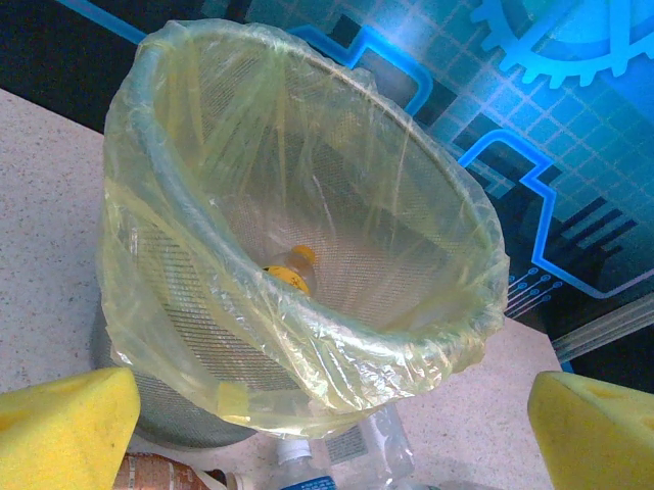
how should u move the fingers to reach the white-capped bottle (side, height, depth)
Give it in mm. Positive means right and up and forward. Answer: (-34, -270, 161)
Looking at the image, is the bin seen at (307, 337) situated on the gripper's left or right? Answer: left
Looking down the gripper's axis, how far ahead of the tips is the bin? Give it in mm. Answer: 58
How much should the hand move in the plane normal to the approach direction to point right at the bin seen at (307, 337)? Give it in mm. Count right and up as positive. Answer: (-10, -33)
